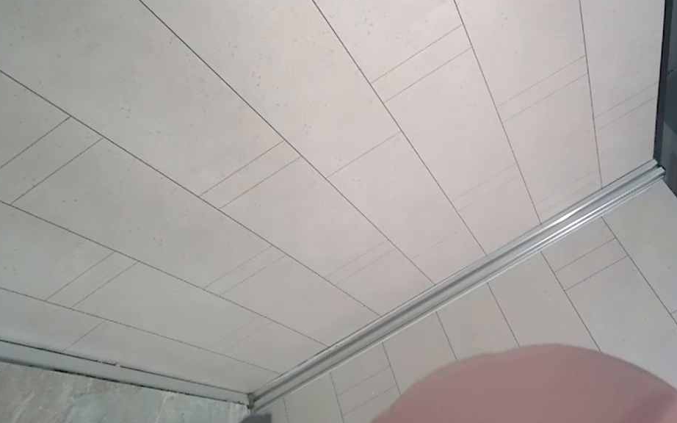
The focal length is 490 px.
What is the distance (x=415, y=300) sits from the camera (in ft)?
3.40

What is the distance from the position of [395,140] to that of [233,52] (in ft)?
0.82

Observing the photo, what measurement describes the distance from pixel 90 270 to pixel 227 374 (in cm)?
43.9

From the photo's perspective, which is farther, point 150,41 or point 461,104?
point 461,104

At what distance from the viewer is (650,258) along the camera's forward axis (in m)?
0.86

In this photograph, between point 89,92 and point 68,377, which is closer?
point 89,92

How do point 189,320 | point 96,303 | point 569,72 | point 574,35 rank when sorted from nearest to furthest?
point 574,35
point 569,72
point 96,303
point 189,320

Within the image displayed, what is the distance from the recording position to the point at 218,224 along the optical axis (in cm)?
68.1

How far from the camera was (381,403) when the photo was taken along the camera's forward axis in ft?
3.36

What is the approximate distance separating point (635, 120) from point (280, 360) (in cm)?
79.9

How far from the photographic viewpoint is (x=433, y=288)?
1.02 meters

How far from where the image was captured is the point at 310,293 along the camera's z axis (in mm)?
900

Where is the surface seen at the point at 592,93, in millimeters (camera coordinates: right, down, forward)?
(370, -159, 674)

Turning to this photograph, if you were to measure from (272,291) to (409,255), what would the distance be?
246 millimetres

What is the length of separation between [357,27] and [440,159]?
27.2 centimetres

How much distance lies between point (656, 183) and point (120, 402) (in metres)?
0.99

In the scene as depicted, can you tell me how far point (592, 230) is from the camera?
3.026 ft

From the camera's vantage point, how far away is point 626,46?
0.61 m

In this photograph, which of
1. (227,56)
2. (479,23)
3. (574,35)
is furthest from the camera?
(574,35)

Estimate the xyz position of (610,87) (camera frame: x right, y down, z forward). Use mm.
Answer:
(398, -168, 673)

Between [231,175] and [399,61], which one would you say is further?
[231,175]

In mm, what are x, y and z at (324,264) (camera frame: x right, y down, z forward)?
(-19, 80, 836)

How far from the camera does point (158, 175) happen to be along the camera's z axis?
22.91 inches
